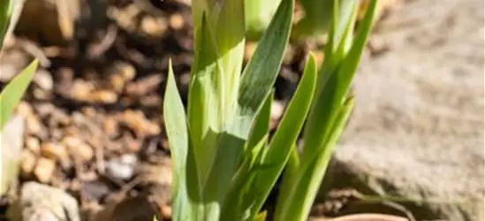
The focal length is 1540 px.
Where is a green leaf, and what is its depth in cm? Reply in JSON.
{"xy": [261, 123], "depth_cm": 69.6}
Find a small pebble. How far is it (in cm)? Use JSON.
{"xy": [140, 123], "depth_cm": 91.8}
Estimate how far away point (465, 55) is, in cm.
99.7
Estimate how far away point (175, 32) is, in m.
1.023
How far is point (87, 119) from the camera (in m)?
0.915
